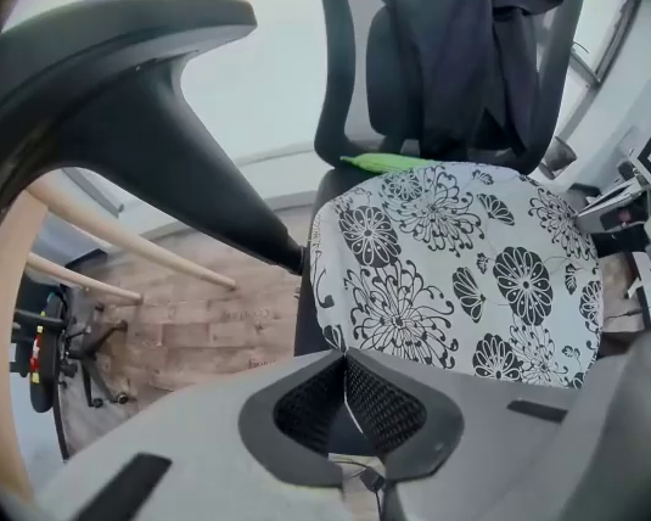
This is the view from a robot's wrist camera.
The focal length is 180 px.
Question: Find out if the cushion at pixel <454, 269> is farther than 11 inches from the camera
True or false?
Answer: False.

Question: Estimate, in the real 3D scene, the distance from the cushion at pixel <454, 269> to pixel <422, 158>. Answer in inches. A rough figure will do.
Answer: 8 inches.

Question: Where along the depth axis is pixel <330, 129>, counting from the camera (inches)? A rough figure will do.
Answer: 10 inches.

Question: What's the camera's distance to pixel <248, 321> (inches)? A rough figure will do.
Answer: 27 inches.

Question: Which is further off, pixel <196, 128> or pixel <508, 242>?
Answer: Pixel <508, 242>.

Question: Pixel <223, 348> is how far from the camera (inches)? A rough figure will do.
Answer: 26 inches.

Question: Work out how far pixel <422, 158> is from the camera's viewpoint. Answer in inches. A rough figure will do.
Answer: 11 inches.

